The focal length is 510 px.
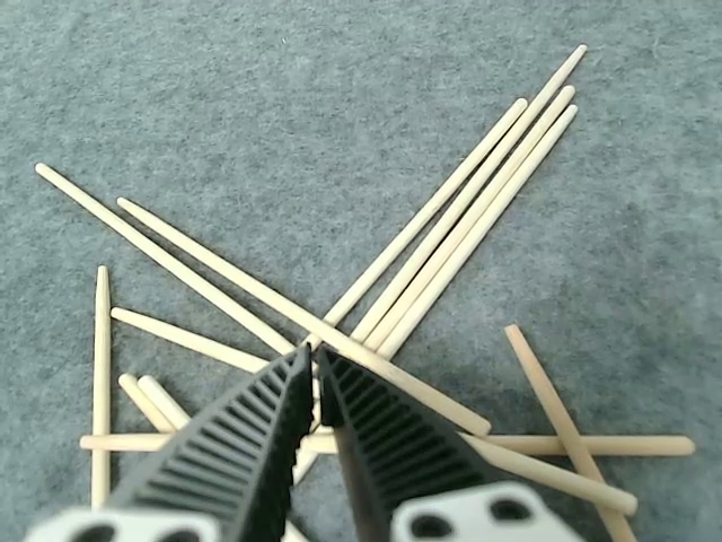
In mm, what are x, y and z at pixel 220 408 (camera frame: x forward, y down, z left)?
(101, 28, 26)

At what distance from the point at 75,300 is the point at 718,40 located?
28.2cm

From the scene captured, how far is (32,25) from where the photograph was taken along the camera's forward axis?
27.1 cm

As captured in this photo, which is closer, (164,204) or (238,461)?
(238,461)

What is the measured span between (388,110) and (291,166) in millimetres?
47

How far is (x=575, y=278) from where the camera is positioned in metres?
0.175

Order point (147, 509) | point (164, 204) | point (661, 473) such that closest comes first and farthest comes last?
point (147, 509)
point (661, 473)
point (164, 204)

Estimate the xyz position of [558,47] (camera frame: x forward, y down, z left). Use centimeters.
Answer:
(21.9, -9.2, -8.9)

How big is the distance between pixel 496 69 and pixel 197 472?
19.7 cm

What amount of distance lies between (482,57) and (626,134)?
2.66 inches

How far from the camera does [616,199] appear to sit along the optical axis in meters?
0.186

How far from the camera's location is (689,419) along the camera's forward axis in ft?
0.508

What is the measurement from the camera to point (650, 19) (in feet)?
0.731

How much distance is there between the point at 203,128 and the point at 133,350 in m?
0.100

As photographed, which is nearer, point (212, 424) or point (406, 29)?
point (212, 424)

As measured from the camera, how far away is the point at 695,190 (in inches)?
7.33

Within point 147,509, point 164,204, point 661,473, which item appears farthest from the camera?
point 164,204

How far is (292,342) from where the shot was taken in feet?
0.565

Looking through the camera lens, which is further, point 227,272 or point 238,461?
point 227,272

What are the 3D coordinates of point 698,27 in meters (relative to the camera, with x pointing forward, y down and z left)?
(0.220, -0.103, -0.151)

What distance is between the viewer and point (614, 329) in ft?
0.548

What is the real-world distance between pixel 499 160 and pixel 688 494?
0.122 m

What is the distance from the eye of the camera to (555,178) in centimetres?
19.0
